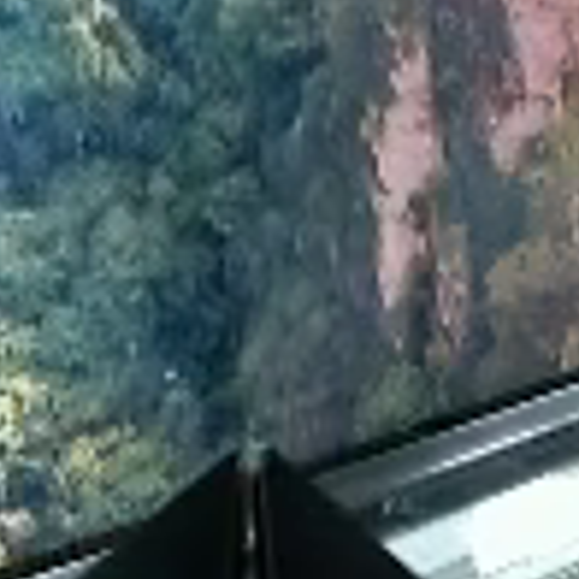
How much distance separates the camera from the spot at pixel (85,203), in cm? That's 31.0 centimeters.
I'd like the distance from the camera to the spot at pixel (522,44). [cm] About 39.4 centimeters.
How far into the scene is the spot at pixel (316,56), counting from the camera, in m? The camera is 0.347 meters from the spot at pixel (316,56).
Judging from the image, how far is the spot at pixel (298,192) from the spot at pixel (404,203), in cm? approx 3.7 centimeters
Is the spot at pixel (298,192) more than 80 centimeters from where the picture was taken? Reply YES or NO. NO
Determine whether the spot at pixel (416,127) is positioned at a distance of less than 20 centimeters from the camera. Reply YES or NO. NO
